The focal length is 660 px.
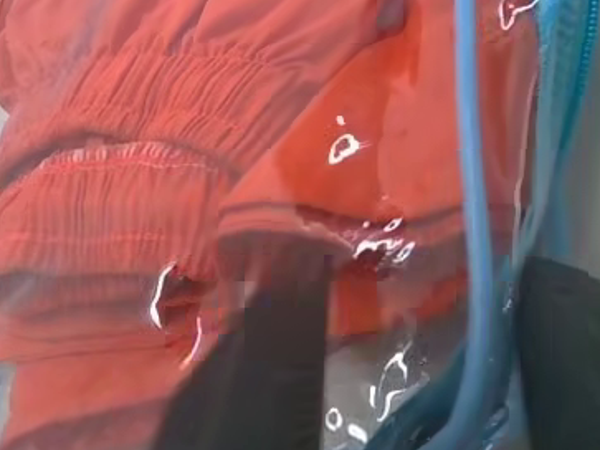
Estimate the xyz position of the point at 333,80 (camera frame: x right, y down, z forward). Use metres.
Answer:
(0.006, -0.026, 0.118)

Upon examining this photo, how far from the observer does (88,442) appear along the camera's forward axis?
5.36 inches

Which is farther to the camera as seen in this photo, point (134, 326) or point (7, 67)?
point (7, 67)

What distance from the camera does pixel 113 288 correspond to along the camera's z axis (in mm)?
133

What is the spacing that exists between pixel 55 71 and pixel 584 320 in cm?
14.2

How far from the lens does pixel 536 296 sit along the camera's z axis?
77 mm

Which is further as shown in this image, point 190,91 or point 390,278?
point 190,91

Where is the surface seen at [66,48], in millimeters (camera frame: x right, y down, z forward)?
(-57, -44, 169)

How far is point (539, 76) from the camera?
3.73 inches

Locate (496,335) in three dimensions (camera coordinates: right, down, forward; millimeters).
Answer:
(25, 14, 80)

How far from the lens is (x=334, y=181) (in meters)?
0.105

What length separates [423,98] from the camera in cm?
10.2

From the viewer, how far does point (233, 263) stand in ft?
0.380

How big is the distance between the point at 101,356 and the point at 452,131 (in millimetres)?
87

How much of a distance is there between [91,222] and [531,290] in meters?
0.091

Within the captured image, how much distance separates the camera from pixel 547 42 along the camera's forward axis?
0.096 m

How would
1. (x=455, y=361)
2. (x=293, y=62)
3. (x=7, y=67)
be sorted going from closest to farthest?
1. (x=455, y=361)
2. (x=293, y=62)
3. (x=7, y=67)

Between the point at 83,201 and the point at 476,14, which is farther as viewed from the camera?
the point at 83,201

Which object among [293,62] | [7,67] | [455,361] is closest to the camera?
[455,361]

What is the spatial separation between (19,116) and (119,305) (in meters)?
0.064

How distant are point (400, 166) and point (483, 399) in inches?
1.49

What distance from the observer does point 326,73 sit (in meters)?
0.120

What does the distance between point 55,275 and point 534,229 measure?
0.098 meters
